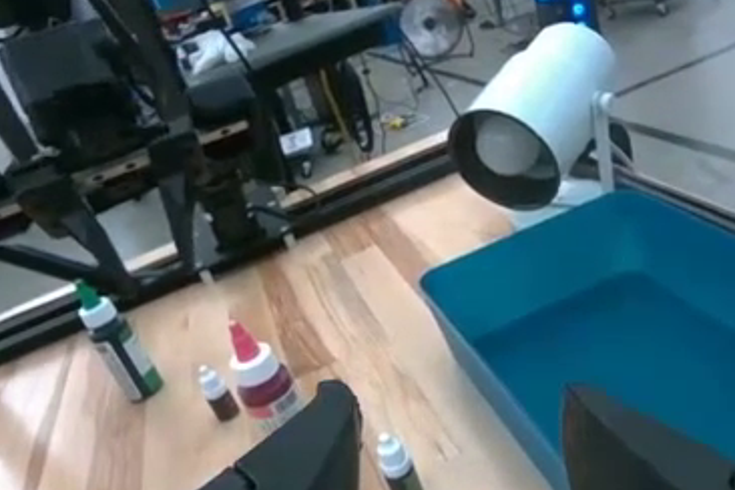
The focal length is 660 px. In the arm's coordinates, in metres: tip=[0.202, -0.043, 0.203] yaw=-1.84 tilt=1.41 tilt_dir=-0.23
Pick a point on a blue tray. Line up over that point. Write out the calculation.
Blue tray: at (623, 300)
Going straight down, the gripper lands: below the image
Gap right in the image ≈ 0.111 m
Gap up in the image ≈ 0.352 m
Image right, in the arm's axes = (cos(yaw), sin(yaw)) = (cos(-1.84), sin(-1.84)) = (-0.266, -0.964)
Image up, in the arm's axes = (-sin(yaw), cos(yaw)) = (0.964, -0.266)
Move = gap right × image right + gap up × image up = 0.111 × (-0.266, -0.964) + 0.352 × (0.964, -0.266) = (0.310, -0.201) m
Target = tip + move = (0.202, -0.043) + (0.310, -0.201) = (0.512, -0.244) m
Length of the move = √(0.310² + (-0.201)²) = 0.369 m
Lined up before the move (within 0.02 m)? 0.369 ≥ 0.02, so no
